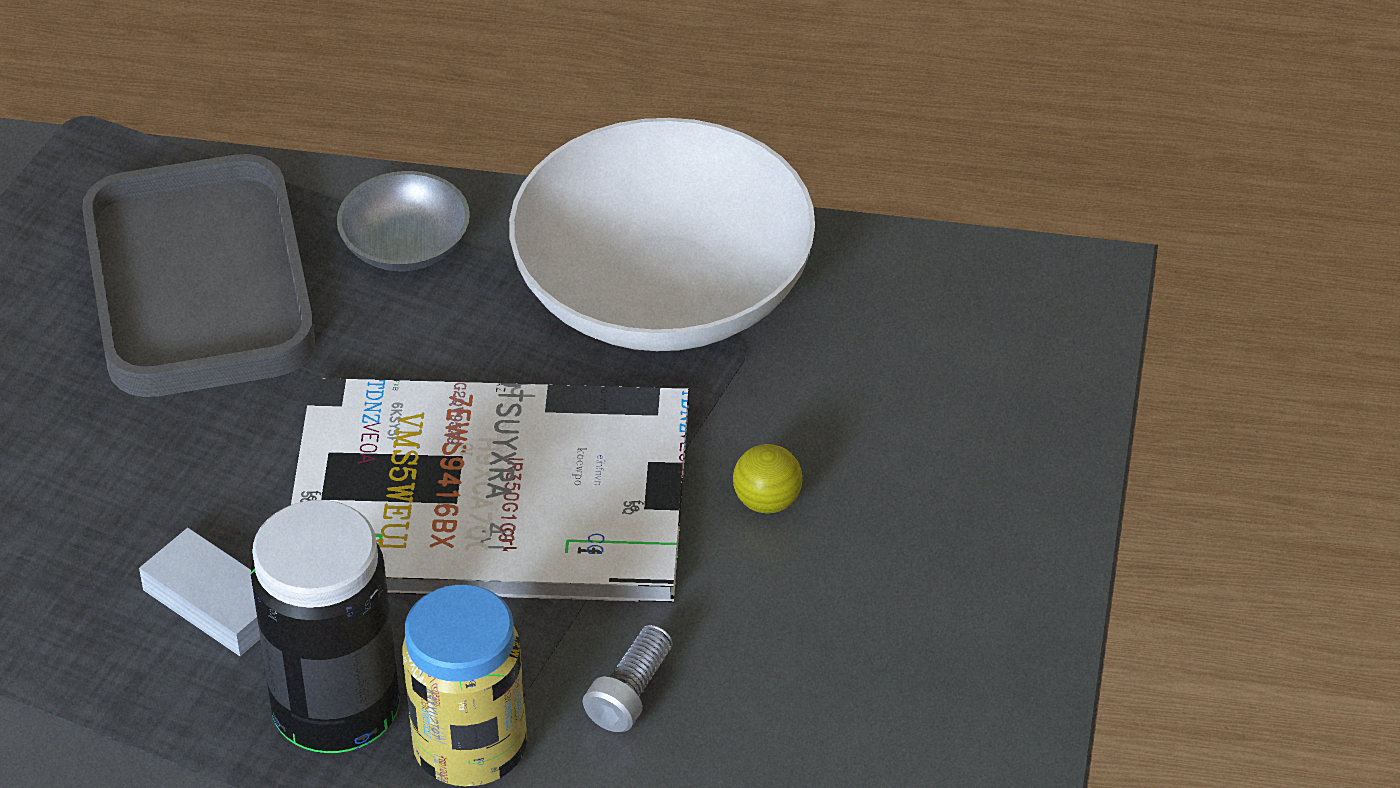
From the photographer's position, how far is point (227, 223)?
2412 mm

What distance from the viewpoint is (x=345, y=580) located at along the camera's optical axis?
6.680ft

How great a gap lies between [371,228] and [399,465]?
207 millimetres

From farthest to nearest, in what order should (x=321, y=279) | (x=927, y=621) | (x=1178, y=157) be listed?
(x=1178, y=157) > (x=321, y=279) > (x=927, y=621)

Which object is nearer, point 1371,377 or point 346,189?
point 346,189

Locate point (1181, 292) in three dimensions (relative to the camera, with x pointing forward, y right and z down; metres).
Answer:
(3.256, 0.401, -0.085)

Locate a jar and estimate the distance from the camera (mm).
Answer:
(325, 626), 2048 mm

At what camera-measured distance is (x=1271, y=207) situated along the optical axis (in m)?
3.323

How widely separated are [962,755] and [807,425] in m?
0.257

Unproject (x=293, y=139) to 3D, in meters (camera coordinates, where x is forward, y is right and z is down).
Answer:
(3.399, -0.353, -0.221)

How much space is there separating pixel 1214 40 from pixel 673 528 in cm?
138.8

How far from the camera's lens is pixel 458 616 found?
2.061m

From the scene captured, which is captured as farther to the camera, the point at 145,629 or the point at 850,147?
the point at 850,147

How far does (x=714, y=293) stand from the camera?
2363 millimetres

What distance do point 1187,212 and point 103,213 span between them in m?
1.195

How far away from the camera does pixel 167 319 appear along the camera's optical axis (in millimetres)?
2356

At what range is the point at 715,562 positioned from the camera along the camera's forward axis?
222.5 centimetres

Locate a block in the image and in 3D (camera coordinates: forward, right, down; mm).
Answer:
(205, 589), at (2190, -277, 110)

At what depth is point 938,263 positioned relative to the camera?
93.89 inches
